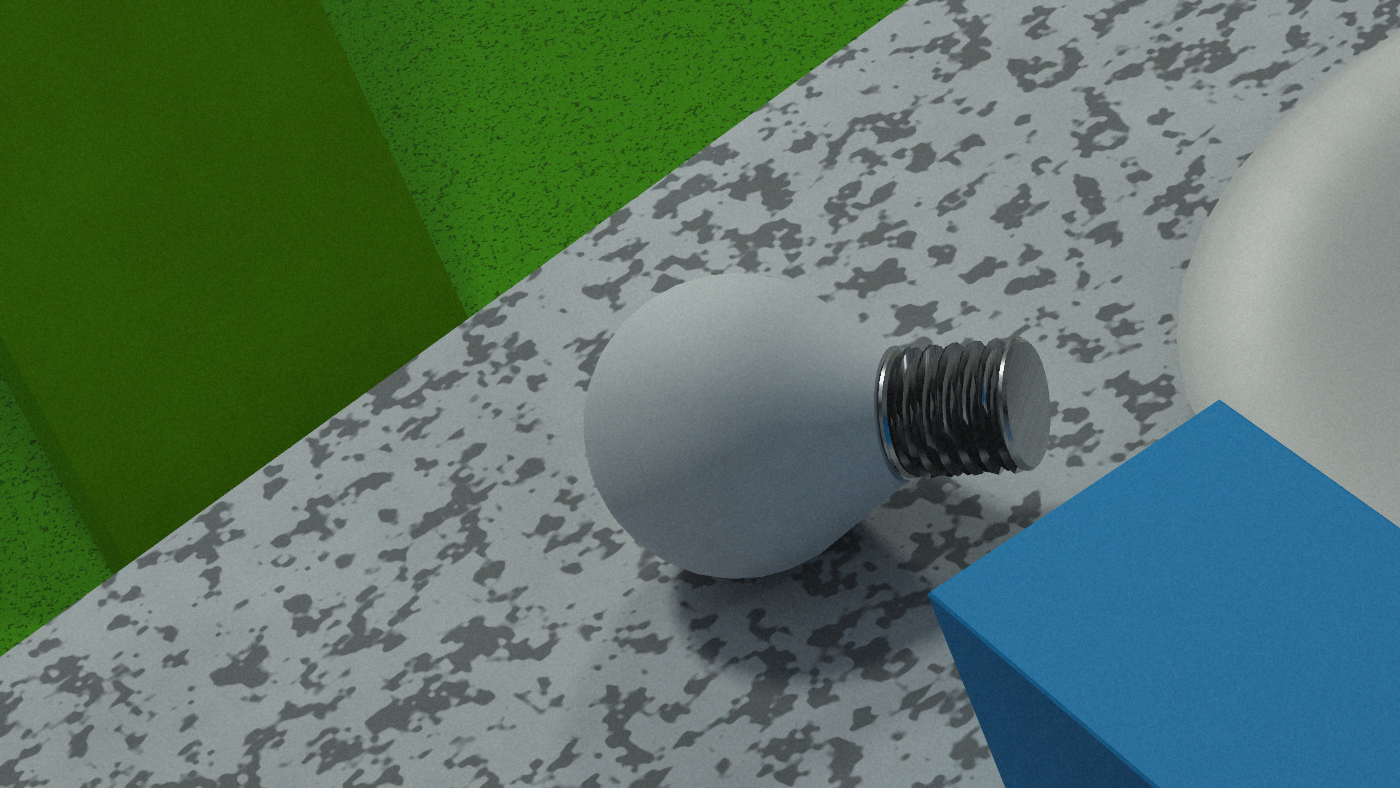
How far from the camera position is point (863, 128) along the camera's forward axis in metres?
0.940

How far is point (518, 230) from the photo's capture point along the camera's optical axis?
2.249 m

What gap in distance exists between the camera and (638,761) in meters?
0.802

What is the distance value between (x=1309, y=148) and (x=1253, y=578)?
0.183 metres

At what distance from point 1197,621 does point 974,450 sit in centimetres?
11.2

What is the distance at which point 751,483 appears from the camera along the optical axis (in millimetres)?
795

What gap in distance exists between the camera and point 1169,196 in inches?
34.79

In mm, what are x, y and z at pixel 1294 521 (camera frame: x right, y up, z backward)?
(97, -21, -699)

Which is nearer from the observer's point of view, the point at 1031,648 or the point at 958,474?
the point at 1031,648

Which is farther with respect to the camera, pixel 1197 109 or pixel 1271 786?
pixel 1197 109

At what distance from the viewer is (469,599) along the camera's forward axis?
2.813 feet

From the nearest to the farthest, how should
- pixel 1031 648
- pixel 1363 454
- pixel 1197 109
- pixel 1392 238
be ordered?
pixel 1031 648 < pixel 1363 454 < pixel 1392 238 < pixel 1197 109

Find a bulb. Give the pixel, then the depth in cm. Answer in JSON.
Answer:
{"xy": [788, 422], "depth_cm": 79.4}

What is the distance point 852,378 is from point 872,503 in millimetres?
26

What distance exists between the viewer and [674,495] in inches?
31.45

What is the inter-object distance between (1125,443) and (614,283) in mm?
145

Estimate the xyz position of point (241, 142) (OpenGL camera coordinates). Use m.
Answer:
(-0.219, 0.120, -2.038)

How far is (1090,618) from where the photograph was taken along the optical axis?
0.697 metres
